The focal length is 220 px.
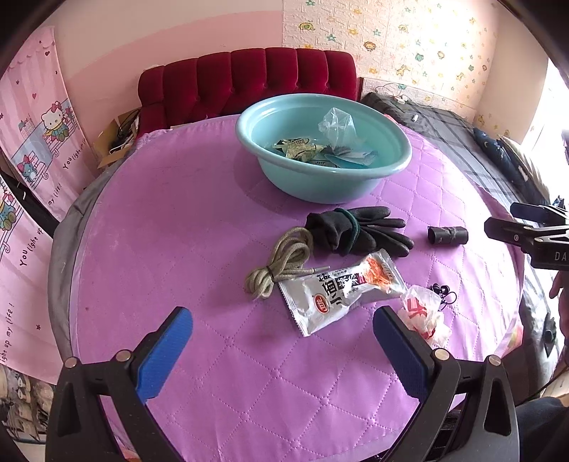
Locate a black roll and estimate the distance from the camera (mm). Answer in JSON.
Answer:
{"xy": [448, 235], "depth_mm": 260}

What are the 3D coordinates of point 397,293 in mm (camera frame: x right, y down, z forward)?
(132, 54, 220)

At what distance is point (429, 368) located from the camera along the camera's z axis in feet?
0.186

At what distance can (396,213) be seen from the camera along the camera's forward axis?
1.030 feet

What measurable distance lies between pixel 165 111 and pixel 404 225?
1225 millimetres

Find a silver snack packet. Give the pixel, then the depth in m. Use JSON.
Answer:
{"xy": [341, 290], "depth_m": 0.222}

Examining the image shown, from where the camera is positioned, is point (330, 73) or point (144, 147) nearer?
point (144, 147)

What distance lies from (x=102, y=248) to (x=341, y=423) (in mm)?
407

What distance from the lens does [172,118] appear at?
0.931 metres

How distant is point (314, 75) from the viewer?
36.78 inches

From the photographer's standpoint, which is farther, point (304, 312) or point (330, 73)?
point (330, 73)

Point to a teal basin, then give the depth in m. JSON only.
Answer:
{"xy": [321, 185], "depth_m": 0.264}

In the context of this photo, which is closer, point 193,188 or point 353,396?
point 353,396

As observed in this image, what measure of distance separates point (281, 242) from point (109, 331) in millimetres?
256

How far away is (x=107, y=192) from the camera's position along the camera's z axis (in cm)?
32.7

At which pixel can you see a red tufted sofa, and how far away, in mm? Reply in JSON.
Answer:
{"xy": [248, 82], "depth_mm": 909}

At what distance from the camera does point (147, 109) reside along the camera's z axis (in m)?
0.851

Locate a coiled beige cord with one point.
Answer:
[283, 264]

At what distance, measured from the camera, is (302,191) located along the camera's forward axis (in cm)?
29.1

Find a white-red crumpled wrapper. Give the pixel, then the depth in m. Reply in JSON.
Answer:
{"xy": [425, 314], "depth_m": 0.184}

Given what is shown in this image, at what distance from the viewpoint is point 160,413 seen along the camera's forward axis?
16.3 cm

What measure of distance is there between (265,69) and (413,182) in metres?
1.033

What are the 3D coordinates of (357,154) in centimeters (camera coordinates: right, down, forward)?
(13.5, -16.1, 34.1)
